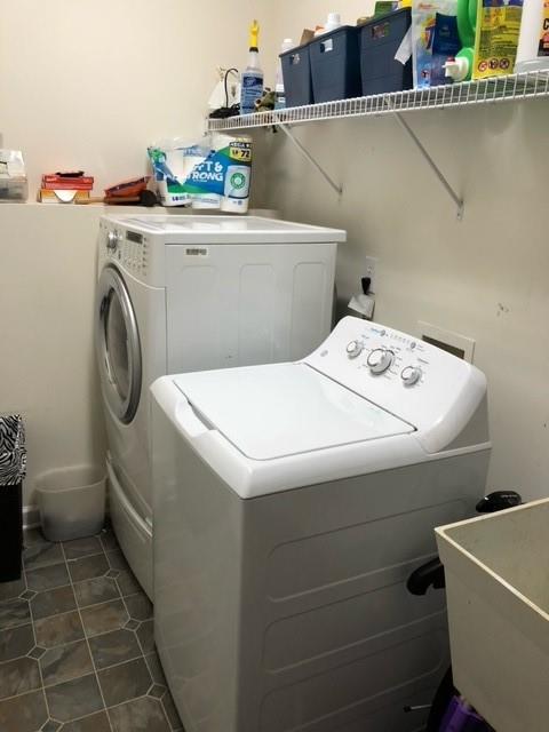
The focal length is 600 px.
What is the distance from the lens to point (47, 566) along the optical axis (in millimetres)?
2113

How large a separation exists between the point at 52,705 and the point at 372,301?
149 centimetres

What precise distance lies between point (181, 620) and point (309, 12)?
6.93 ft

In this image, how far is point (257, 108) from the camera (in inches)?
83.7

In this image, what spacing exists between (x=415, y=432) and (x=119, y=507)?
126cm

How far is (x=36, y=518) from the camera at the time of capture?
7.63 ft

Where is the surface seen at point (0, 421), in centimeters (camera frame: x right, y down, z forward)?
(-96, 19, 209)

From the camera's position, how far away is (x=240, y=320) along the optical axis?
1.75m

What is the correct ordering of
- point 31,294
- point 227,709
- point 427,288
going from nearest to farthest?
point 227,709 < point 427,288 < point 31,294

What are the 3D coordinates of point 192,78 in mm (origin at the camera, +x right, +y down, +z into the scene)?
(-329, -1157, 2398)

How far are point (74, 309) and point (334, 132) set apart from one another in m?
1.14

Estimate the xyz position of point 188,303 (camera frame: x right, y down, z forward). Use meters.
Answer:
(-0.24, -0.17, 1.65)

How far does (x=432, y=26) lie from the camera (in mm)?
1278

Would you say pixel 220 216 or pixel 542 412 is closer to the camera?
pixel 542 412

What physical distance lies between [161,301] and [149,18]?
1.32 meters

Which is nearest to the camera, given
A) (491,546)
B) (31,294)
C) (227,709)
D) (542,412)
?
(491,546)

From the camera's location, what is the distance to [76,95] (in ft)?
7.27

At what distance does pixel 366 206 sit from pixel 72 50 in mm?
1223

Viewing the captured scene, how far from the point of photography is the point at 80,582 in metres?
2.04

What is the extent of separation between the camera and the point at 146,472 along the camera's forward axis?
1.79 meters

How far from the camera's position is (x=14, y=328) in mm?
2141

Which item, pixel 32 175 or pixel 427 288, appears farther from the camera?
pixel 32 175

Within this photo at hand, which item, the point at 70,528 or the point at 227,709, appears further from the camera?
the point at 70,528
